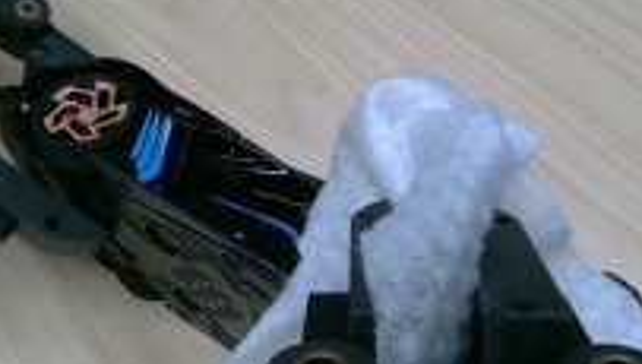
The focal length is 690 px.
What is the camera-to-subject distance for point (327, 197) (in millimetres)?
118

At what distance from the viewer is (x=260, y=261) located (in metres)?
0.116

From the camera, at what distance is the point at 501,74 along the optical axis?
0.803 feet

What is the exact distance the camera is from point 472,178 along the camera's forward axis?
94 mm

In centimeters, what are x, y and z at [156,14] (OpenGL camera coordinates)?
(-6.2, 6.4, -26.9)

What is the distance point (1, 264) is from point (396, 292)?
0.152 meters

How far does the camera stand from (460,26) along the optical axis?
262 millimetres

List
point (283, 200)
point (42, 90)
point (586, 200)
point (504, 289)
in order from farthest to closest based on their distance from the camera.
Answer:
point (586, 200)
point (42, 90)
point (283, 200)
point (504, 289)

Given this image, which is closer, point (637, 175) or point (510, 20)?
point (637, 175)

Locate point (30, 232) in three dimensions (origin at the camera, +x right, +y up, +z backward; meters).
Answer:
(-0.066, -0.012, -0.160)

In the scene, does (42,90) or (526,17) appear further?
(526,17)

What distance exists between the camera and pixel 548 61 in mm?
248

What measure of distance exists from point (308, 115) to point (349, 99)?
16 mm

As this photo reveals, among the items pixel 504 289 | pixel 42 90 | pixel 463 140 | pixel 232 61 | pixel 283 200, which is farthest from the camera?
pixel 232 61

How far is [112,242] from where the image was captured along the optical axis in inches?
6.69

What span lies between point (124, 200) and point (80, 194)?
0.054 feet

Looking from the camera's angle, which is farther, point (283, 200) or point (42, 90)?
point (42, 90)

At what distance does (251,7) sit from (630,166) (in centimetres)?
15.1

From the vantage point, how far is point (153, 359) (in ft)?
0.584

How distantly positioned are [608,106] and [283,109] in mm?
112

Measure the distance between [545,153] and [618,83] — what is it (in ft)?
0.153

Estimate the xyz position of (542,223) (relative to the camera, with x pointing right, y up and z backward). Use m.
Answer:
(0.038, -0.007, -0.116)

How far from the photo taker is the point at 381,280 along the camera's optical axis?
85 mm
